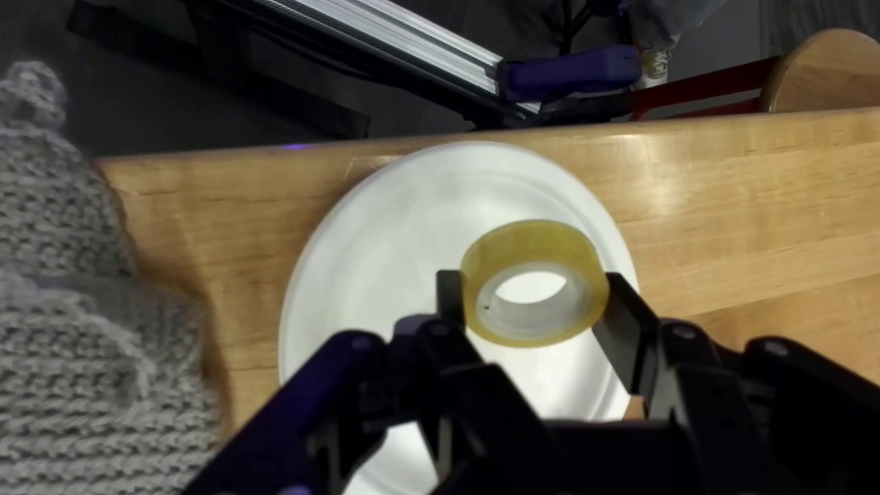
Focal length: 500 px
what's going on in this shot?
A black two-fingered gripper is holding a roll of yellowish tape above a white plate on a wooden table, with a gray knit item off to the left.
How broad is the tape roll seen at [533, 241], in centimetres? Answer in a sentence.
In reality, the tape roll seen at [533, 241] is 4.4 cm wide.
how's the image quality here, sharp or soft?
It's a bit soft and blurry overall.
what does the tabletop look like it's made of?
It looks like light-colored wood.
